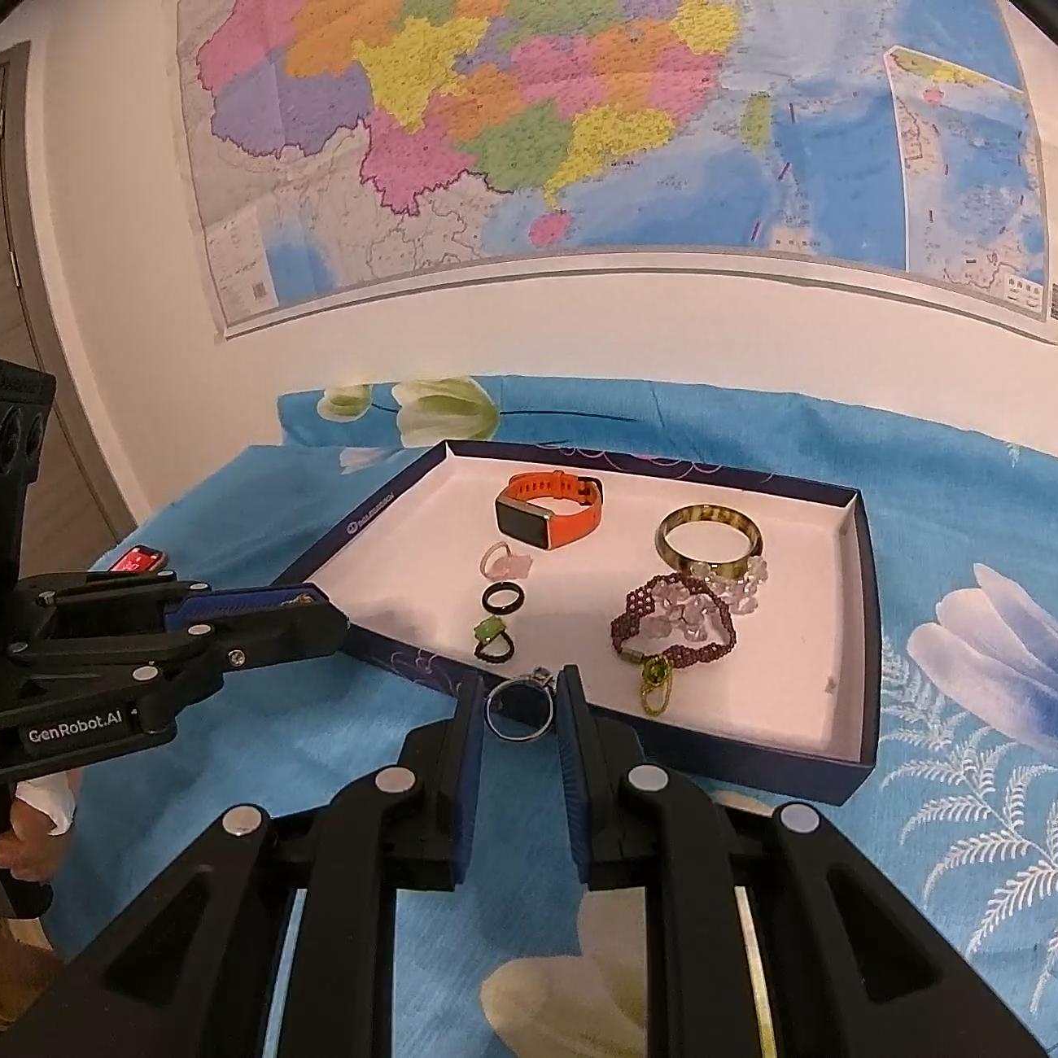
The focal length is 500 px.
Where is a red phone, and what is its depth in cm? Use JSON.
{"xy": [140, 560], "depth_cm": 36.2}
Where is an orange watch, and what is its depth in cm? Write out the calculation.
Pixel: (520, 519)
Opposite edges: (496, 510), (601, 510)
Apparent span = 601 - 496 = 105 px
Real span ~ 6.3 cm
Depth = focal length * real span / apparent span = 500 * 6.3 / 105 = 30.0 cm
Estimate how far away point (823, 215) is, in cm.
23.5
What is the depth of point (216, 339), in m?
0.585
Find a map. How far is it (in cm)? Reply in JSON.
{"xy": [669, 148], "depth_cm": 25.4}
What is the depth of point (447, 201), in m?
0.349
